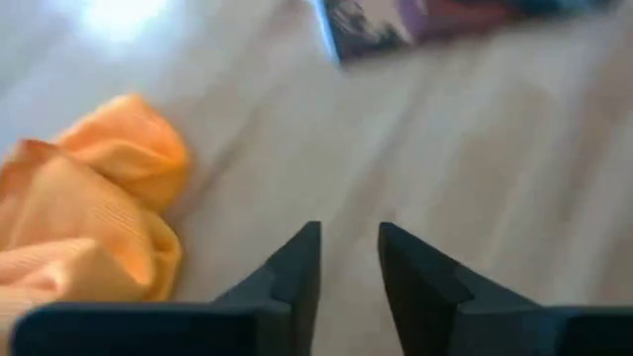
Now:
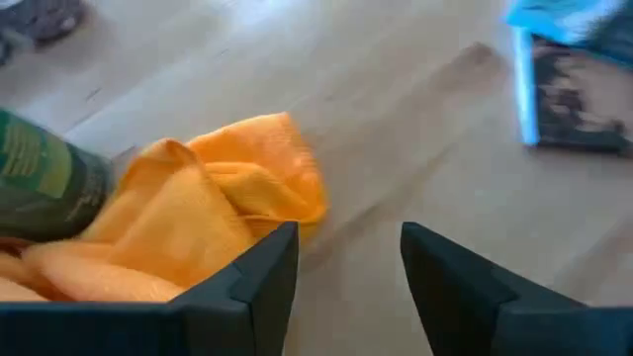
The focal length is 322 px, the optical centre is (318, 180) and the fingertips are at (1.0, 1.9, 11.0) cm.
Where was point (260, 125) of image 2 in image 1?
[115, 109]
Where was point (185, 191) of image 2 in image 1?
[56, 178]
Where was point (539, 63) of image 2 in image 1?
out of view
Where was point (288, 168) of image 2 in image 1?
[146, 136]
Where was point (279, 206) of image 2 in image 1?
[145, 166]
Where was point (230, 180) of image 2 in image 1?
[97, 157]
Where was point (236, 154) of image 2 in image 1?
[98, 136]
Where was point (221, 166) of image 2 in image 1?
[85, 150]
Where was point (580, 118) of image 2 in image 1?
[364, 32]
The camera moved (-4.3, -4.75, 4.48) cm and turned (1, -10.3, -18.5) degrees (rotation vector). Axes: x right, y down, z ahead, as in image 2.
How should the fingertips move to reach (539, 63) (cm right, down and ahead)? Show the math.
In image 1: out of view, so can't triangulate
Depth by eye ≈ 20.0 cm
Right of the camera ≈ 13.9 cm
Down from the camera ≈ -7.4 cm
Offset = (right, down, depth) − fingertips = (13.9, -7.4, 20.0) − (1.0, 1.9, 11.0) = (12.9, -9.3, 9.0) cm
Between the fingers? no
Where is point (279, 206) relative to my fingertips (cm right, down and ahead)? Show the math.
In image 1: (145, 166)
Lens distortion: small
With the camera's turn undone = (145, 166) rotated by (-1, 10.3, 18.5) degrees = (224, 131)
Disparity in y = 131 − 206 = -75 px
Pixels from centre = 131 − 180 = -49 px
Depth = (focal length × move down − pixels from centre × move ahead) ÷ disparity = (322 × (-4.75) − (-49) × 4.48) ÷ (-75) = (-1529.5 − (-219.52)) ÷ (-75) = -1309.98 ÷ (-75) = 17.5 cm
Right of the camera = (x − centre x) × depth ÷ focal length = (279 − 318) × 17.5 ÷ 322 = -2.1 cm
Down from the camera = (y − centre y) × depth ÷ focal length = (206 − 180) × 17.5 ÷ 322 = 1.4 cm
Offset = (right, down, depth) − fingertips = (-2.1, 1.4, 17.5) − (1.0, 1.9, 11.0) = (-3.1, -0.5, 6.5) cm
Between the fingers? no
